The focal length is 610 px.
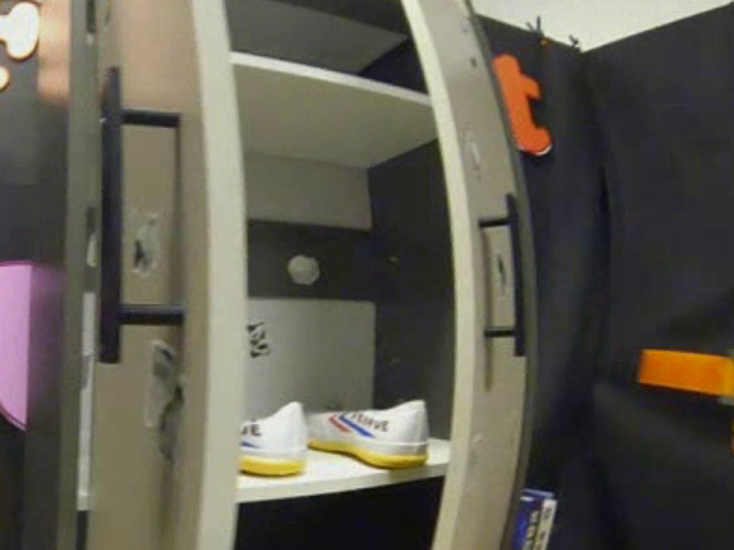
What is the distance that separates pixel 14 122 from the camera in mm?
796

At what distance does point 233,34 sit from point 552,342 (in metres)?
0.94

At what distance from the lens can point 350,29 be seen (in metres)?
0.77

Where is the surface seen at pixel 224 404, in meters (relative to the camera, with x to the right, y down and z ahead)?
(-0.051, 0.054, 0.214)

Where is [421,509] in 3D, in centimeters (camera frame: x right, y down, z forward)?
(10.6, 34.8, 78.5)

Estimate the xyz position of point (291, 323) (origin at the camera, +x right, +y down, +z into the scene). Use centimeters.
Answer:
(-10.4, 7.5, 82.5)

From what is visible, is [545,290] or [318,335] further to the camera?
[545,290]

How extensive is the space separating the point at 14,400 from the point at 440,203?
2.186ft

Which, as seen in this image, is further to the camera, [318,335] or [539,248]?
[539,248]

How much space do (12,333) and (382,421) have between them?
526mm

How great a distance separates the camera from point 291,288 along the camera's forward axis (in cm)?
83.0

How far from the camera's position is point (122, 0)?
34.7 centimetres

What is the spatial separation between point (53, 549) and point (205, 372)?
0.30m

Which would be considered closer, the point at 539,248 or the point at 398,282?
the point at 398,282

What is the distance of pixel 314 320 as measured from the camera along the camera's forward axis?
2.785ft

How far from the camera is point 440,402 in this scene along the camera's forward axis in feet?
2.56

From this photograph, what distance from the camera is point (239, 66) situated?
21.62 inches

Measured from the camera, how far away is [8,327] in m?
0.72

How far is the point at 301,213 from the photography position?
853mm

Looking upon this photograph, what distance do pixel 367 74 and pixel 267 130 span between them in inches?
10.17

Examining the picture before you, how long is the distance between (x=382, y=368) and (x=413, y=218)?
24.7 cm
